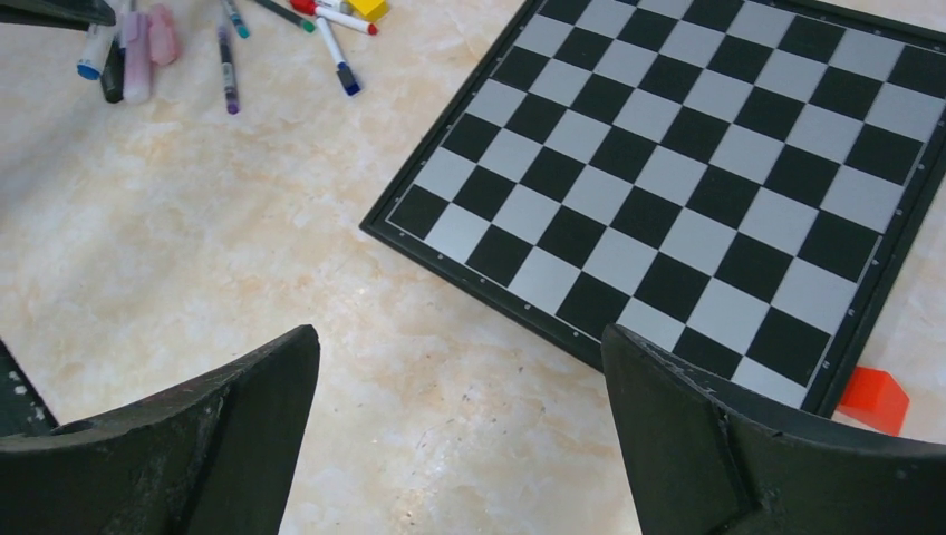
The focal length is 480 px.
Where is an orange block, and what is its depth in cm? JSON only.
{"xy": [874, 397], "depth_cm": 25.8}
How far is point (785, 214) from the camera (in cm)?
30.2
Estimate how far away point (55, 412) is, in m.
0.38
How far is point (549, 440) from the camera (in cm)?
30.4
